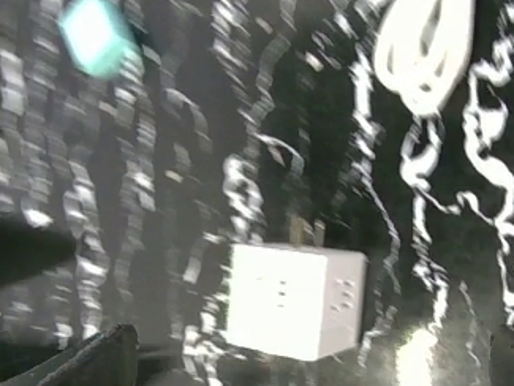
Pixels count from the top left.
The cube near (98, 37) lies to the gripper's left.
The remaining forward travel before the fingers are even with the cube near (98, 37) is 341 mm.
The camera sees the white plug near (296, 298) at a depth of 341 mm.
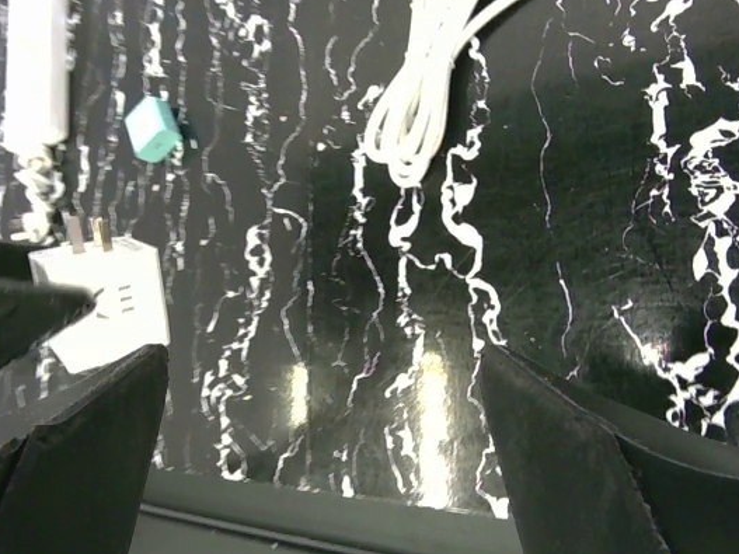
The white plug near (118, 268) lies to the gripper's left.
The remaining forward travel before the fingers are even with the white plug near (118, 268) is 123 mm.
